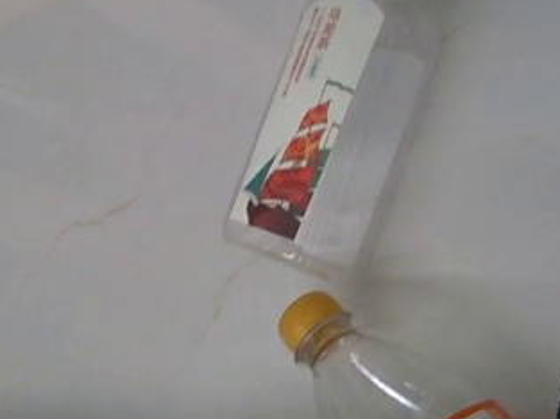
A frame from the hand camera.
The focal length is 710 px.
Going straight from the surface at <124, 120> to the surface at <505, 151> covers 0.27 metres.
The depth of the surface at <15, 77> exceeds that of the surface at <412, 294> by 0.25 metres.
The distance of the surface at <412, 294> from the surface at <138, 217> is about 0.20 metres.
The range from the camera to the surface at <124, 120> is 0.49 metres.
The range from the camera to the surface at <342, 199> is 0.31 metres.
